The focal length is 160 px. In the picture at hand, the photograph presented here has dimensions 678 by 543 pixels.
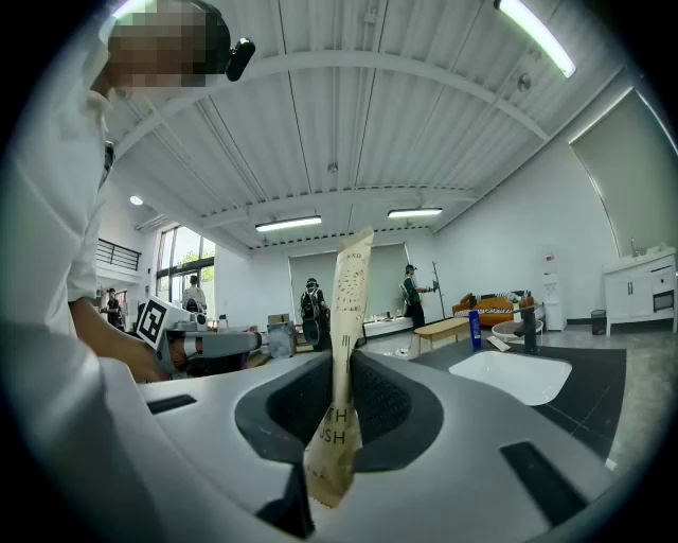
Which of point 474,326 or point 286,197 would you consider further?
point 286,197

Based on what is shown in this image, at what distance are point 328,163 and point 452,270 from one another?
14.168 ft

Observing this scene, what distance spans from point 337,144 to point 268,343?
13.393 feet

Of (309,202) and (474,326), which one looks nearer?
(474,326)

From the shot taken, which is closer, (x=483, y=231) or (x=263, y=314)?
(x=483, y=231)

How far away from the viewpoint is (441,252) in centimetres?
455.0

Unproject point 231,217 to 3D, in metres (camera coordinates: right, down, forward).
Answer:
(-1.967, -0.967, 2.448)

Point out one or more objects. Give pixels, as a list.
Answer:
- beige toiletry tube (346, 317)

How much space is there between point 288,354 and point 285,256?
2643 millimetres

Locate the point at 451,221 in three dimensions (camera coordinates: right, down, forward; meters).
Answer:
(3.107, -1.438, 3.881)

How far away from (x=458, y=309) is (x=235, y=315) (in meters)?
6.032

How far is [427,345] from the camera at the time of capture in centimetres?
271.1

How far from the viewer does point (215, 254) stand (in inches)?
169.53

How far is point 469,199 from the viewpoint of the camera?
9.068 ft

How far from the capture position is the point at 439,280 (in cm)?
448.9

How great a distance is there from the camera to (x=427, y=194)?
2677 mm

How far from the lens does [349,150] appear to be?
69.36 inches

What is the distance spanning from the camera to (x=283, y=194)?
96.21 inches
